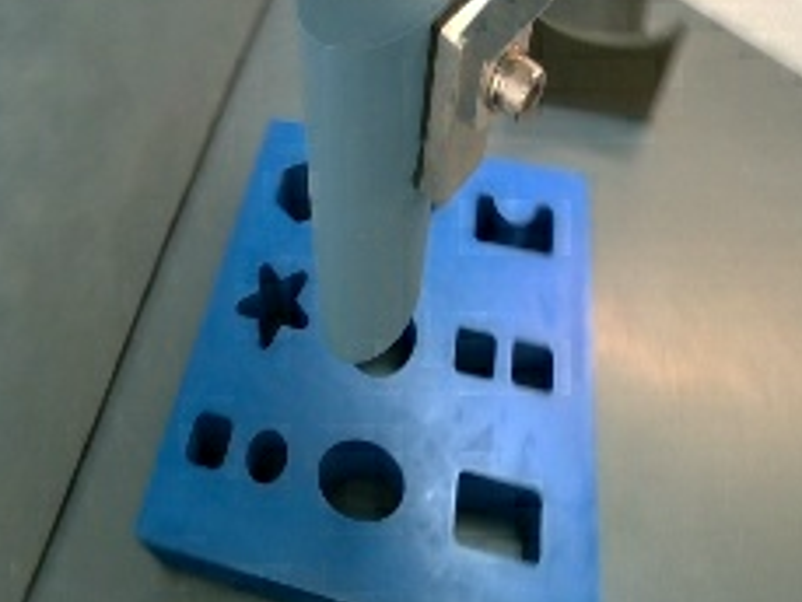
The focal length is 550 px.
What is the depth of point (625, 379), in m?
0.36
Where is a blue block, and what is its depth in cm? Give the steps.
Location: (439, 491)
Edge pixels: (202, 332), (592, 432)
Apparent size = √((592 − 202)² + (432 − 332)²) = 403 px
Real size ≈ 22.8 cm
Depth = focal length × real size / apparent size = 550 × 22.8 / 403 = 31.1 cm
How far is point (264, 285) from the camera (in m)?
0.36
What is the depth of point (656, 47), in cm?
42.8
